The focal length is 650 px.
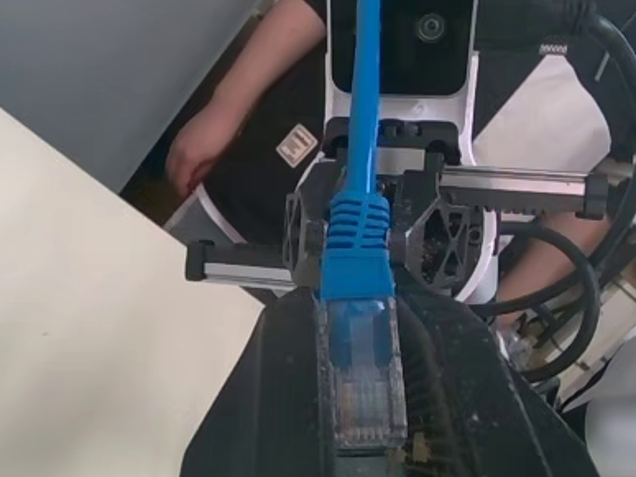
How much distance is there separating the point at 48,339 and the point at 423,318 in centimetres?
40.0

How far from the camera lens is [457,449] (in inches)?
2.53

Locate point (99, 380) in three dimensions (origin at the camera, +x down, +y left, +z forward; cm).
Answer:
(9.6, 14.7, 43.0)

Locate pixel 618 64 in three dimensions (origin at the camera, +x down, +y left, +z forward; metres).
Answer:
(-0.052, -0.090, 0.195)

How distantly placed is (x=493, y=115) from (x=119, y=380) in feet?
1.843

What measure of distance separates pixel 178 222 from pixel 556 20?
2.545 ft

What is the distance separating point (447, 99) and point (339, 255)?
109 millimetres

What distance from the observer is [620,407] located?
0.330 metres

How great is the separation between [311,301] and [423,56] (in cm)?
12.0

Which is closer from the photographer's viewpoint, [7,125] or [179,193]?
[7,125]

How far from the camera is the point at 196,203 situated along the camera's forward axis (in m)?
0.902

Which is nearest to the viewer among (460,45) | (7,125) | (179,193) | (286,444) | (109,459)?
(286,444)

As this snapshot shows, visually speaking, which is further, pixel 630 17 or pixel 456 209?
pixel 630 17

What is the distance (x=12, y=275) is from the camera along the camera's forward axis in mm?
458

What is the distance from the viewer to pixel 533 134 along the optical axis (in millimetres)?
803

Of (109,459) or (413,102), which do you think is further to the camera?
(109,459)

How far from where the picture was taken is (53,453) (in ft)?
1.183

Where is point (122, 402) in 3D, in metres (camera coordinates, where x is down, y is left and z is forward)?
(0.110, 0.131, 0.429)

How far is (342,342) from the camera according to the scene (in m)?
0.088

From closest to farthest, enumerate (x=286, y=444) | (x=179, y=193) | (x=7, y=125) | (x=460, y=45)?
1. (x=286, y=444)
2. (x=460, y=45)
3. (x=7, y=125)
4. (x=179, y=193)

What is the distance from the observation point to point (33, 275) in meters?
0.475

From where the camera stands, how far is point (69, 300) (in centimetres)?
47.9

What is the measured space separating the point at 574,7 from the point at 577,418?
0.234m
